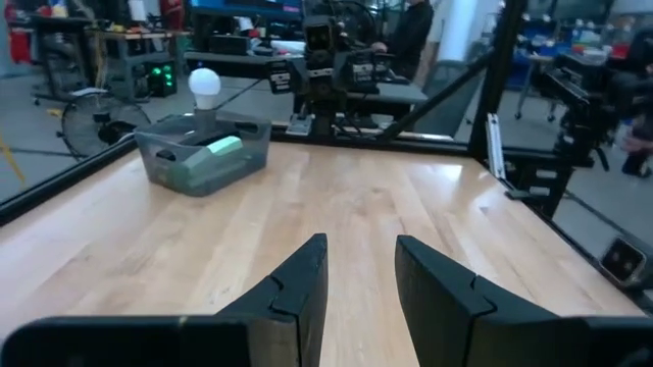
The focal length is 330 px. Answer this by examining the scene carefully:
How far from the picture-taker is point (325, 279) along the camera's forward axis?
3.68 inches

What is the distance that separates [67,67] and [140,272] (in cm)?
458.1

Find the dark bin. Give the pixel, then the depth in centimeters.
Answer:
[204,167], 48.5 centimeters

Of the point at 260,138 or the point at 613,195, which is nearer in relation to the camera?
the point at 260,138

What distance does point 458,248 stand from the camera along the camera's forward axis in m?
0.426

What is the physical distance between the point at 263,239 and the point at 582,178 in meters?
3.706

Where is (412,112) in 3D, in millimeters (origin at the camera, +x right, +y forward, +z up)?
(184, 729, 164)

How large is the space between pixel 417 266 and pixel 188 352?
0.202 ft

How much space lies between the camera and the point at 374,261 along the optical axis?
38.7 cm

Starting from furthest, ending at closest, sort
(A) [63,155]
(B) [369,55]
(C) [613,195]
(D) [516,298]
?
1. (C) [613,195]
2. (A) [63,155]
3. (B) [369,55]
4. (D) [516,298]

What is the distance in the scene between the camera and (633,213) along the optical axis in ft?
8.380

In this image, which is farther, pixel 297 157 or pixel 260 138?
pixel 297 157

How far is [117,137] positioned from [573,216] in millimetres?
3336

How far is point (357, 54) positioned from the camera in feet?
1.785

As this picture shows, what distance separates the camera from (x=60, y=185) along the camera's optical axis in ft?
1.532

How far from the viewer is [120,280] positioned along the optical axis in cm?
32.4

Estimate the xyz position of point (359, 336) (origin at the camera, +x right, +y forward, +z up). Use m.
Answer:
(0.027, 0.288, -0.131)

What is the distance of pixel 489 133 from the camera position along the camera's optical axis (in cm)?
71.6
